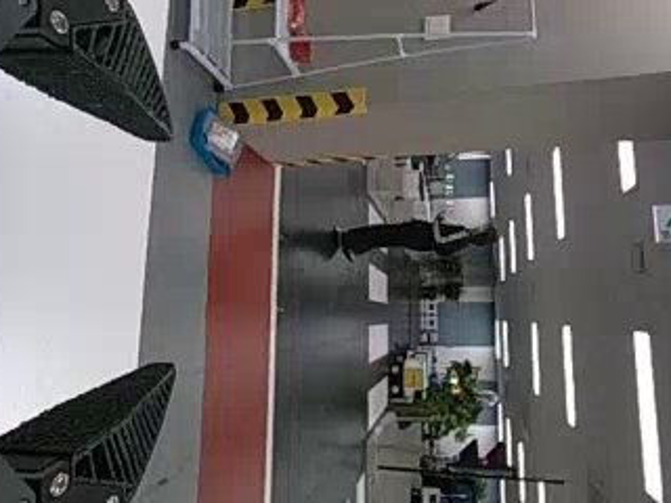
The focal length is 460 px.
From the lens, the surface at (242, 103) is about 240 centimeters away.
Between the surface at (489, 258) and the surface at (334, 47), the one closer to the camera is the surface at (334, 47).
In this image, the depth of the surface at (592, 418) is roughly 485 centimeters.
